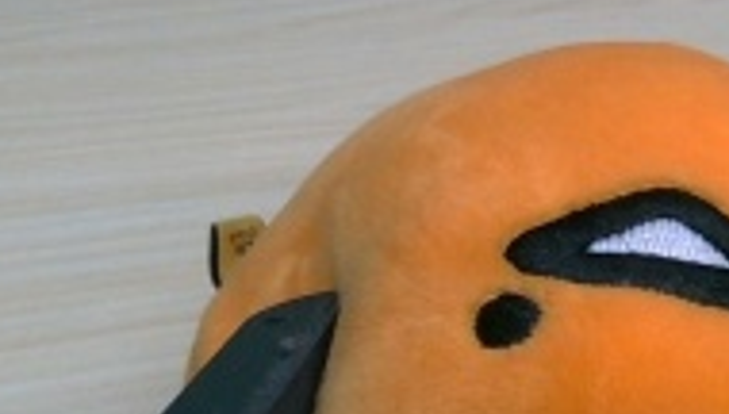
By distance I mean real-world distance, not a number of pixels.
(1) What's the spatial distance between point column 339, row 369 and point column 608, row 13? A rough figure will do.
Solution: 12 inches
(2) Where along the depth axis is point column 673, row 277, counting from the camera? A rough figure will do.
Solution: 3 inches
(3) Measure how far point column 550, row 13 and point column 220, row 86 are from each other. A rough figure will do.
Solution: 6 inches
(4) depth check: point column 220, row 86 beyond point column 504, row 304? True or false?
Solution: true
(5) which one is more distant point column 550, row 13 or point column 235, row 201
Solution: point column 550, row 13
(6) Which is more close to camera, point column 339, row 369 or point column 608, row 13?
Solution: point column 339, row 369
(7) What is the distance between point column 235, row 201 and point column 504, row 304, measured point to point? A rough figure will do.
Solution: 7 inches
